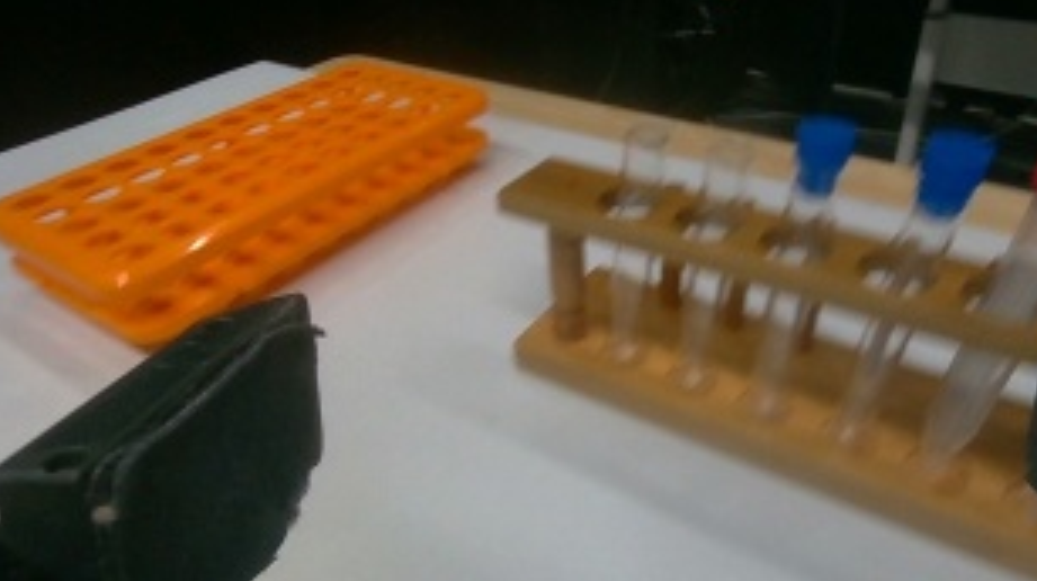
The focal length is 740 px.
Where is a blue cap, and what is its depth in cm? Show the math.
Position in the image: (957, 153)
Edge pixels: (941, 213), (965, 128)
Size in pixels = √((965 - 941)² + (213 - 128)²) = 88 px
Physical size ≈ 2.3 cm
Depth = focal length · physical size / size in pixels = 740 · 2.3 / 88 = 19.3 cm
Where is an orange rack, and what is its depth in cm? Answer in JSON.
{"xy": [167, 231], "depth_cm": 32.6}
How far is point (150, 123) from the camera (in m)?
0.56
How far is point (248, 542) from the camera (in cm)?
7.3
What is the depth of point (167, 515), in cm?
6.1
